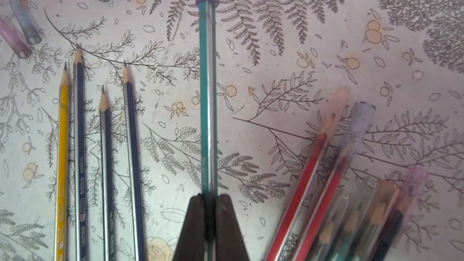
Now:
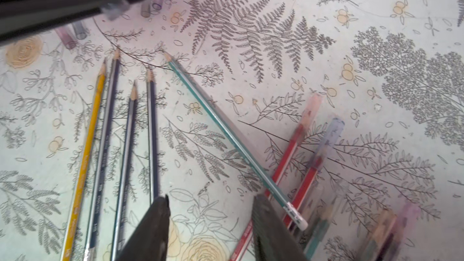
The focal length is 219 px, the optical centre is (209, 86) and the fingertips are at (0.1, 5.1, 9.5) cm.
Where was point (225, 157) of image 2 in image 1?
[222, 165]
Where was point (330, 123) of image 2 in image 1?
[353, 106]
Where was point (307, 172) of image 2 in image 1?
[330, 175]
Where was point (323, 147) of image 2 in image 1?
[349, 144]
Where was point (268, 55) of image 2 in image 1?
[264, 25]
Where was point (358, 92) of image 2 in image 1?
[389, 57]
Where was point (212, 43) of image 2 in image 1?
[190, 22]
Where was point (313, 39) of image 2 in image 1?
out of view
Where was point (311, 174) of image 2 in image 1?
[336, 178]
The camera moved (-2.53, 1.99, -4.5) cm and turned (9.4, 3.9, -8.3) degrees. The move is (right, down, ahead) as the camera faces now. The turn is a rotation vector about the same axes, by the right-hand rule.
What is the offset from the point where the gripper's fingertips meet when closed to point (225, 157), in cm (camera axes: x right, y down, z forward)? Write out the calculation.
Same point in image 1: (222, 165)
Lens distortion: small
Corrected for the turn = (222, 165) rotated by (-9.4, -3.9, 8.3) degrees = (192, 209)
Disparity in y = 209 - 157 = 52 px
Pixels from centre = 209 - 86 = 123 px
Depth = (focal length * move down - pixels from centre * move ahead) / disparity = (219 * 1.99 - 123 * (-4.5)) / 52 = (435.81 - (-553.5)) / 52 = 989.31 / 52 = 19.0 cm
Right of the camera: about 1.5 cm
Down from the camera: about 5.7 cm
From the fingertips = (right, down, depth) - fingertips = (1.5, 5.7, 19.0) - (0.1, 5.1, 9.5) = (1.4, 0.6, 9.5) cm
Between the fingers? no
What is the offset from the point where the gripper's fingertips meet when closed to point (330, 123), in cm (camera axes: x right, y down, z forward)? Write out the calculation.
Same point in image 1: (353, 106)
Lens distortion: small
Corrected for the turn = (353, 106) rotated by (-9.4, -3.9, 8.3) degrees = (330, 161)
Disparity in y = 161 - 123 = 38 px
Pixels from centre = 161 - 86 = 75 px
Depth = (focal length * move down - pixels from centre * move ahead) / disparity = (219 * 1.99 - 75 * (-4.5)) / 38 = (435.81 - (-337.5)) / 38 = 773.31 / 38 = 20.4 cm
Right of the camera: about 11.3 cm
Down from the camera: about 3.2 cm
From the fingertips = (right, down, depth) - fingertips = (11.3, 3.2, 20.4) - (0.1, 5.1, 9.5) = (11.2, -1.9, 10.9) cm
Between the fingers? no
